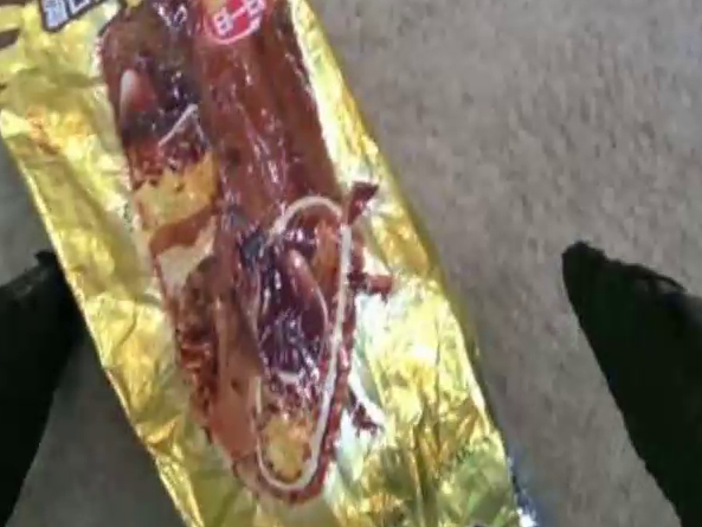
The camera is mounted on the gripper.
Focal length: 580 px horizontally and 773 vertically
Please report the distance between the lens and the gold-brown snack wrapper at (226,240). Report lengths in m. The gold-brown snack wrapper at (226,240) sits about 0.109 m away.
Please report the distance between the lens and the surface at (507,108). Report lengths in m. The surface at (507,108) sits about 0.152 m away.
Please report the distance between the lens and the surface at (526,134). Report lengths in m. The surface at (526,134) sits about 0.152 m away.
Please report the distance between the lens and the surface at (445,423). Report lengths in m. The surface at (445,423) sits about 0.112 m away.
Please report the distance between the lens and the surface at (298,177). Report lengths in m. The surface at (298,177) sits about 0.114 m away.
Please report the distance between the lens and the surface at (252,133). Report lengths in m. The surface at (252,133) sits about 0.113 m away.
